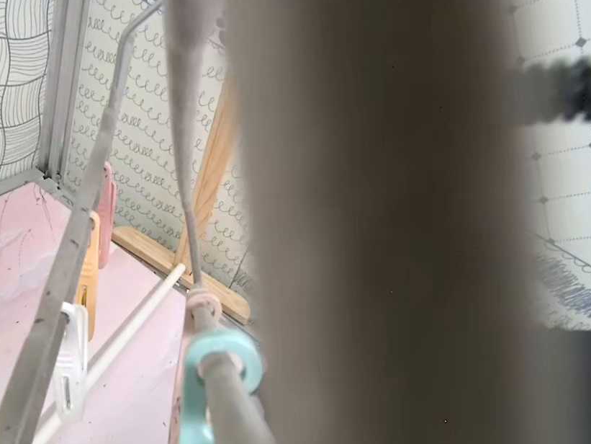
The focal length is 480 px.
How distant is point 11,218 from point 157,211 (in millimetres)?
203

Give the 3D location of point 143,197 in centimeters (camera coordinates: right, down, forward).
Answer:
(-22.6, -3.5, 69.6)

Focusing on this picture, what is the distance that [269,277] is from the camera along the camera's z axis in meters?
0.07

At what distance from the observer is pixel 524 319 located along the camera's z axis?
0.238ft

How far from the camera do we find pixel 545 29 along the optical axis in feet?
1.57

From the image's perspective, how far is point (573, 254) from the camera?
532 mm

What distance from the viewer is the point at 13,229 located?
1.855 ft

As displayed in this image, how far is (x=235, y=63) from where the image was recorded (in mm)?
82

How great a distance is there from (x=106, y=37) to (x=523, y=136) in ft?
2.15

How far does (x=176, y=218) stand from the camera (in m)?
0.69

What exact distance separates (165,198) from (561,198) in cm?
45.8

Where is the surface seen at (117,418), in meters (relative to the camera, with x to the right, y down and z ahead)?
(-0.178, 0.184, 0.444)

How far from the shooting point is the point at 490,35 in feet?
0.24
